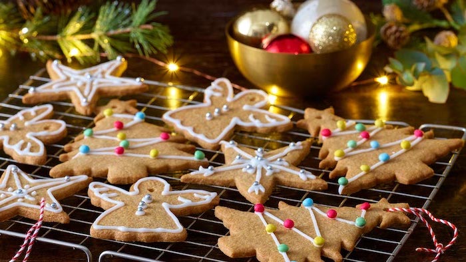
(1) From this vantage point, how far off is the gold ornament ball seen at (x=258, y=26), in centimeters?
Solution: 113.6 cm
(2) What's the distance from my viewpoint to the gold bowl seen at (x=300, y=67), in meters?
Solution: 1.109 m
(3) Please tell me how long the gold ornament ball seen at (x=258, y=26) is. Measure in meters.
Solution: 0.053 m
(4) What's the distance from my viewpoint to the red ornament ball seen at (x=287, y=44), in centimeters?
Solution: 111.2 cm
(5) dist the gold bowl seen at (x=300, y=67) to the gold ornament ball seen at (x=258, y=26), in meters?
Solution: 0.062 m
